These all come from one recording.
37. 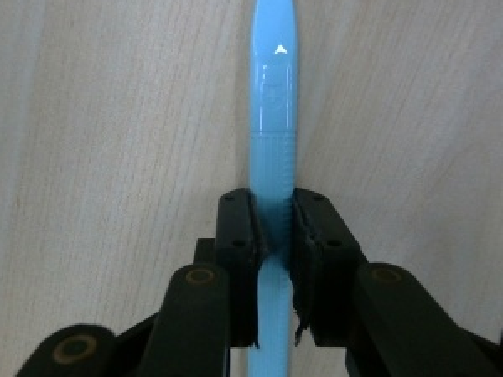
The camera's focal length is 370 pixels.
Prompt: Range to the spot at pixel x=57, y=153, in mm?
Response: It's 108 millimetres away.

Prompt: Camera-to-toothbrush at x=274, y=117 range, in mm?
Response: Roughly 88 millimetres.

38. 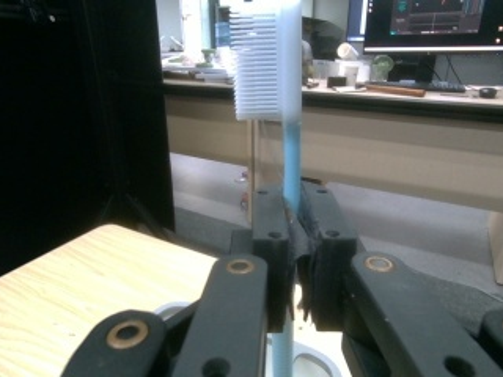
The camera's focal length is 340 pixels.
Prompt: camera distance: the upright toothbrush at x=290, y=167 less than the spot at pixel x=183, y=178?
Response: Yep

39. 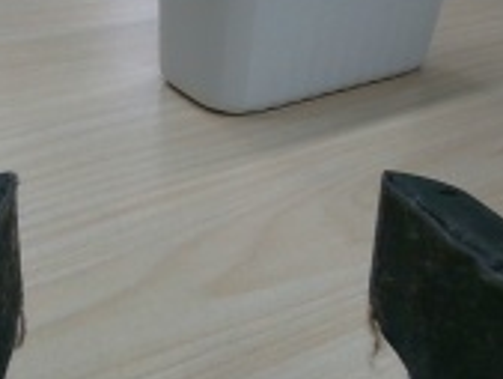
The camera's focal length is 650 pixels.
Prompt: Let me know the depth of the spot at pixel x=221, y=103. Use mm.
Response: Somewhere near 296 millimetres.

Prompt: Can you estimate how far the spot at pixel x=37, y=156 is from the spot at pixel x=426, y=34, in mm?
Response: Roughly 212 millimetres.

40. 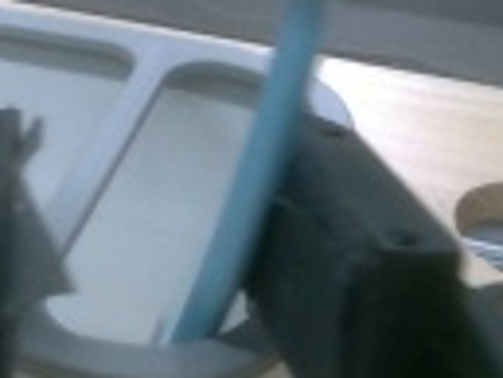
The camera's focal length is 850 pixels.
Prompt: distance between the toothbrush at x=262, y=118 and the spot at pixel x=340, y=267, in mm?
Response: Around 18 millimetres.

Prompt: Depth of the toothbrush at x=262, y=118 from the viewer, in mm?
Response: It's roughly 85 millimetres from the lens.

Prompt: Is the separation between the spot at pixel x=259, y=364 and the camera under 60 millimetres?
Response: Nope

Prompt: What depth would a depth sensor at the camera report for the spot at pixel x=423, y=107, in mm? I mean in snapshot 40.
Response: That's 351 millimetres.

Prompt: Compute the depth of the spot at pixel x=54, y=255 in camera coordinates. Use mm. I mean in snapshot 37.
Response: Somewhere near 115 millimetres.

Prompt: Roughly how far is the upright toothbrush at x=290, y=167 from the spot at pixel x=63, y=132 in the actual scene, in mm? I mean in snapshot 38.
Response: That's roughly 1431 millimetres.

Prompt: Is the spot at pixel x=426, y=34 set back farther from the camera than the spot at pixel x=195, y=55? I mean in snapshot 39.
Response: Yep

